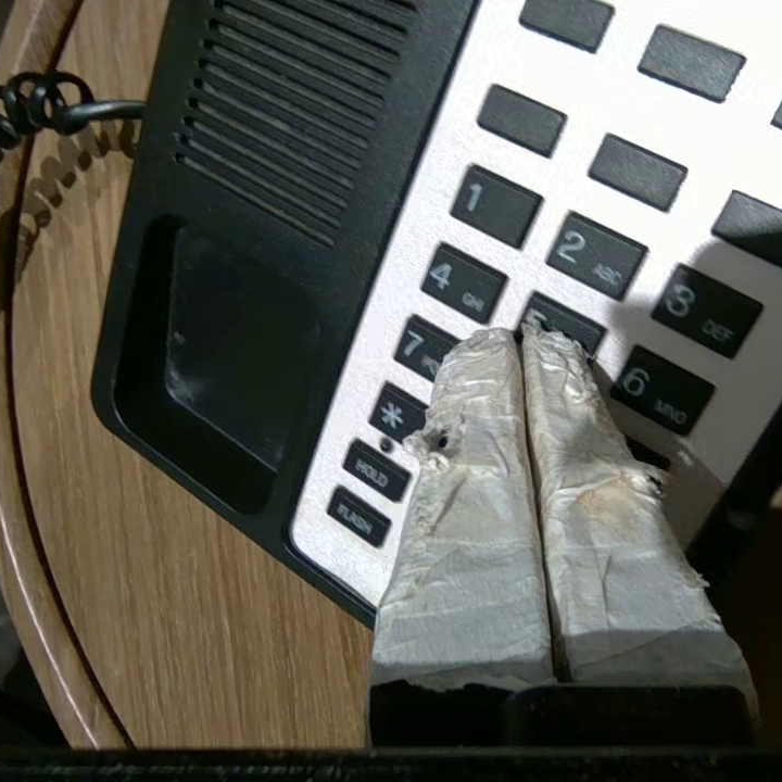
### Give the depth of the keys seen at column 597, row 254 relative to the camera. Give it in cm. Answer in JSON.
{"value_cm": 11.1}

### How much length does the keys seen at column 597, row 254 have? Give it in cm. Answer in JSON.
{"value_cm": 1.4}

